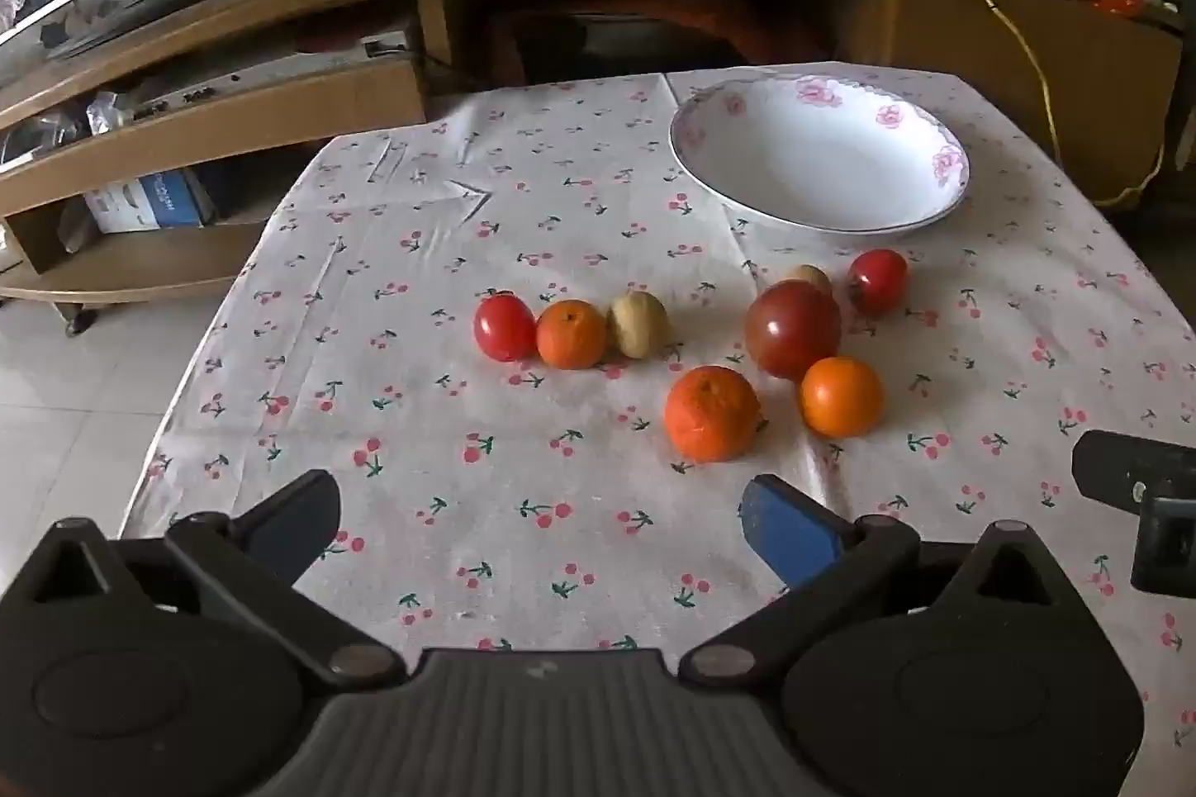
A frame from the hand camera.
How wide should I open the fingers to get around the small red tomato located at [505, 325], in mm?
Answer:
27 mm
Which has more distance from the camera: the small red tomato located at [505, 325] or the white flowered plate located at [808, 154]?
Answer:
the white flowered plate
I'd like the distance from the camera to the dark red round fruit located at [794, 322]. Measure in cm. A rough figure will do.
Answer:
23 cm
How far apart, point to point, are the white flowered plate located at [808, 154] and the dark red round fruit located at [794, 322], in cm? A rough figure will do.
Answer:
18 cm
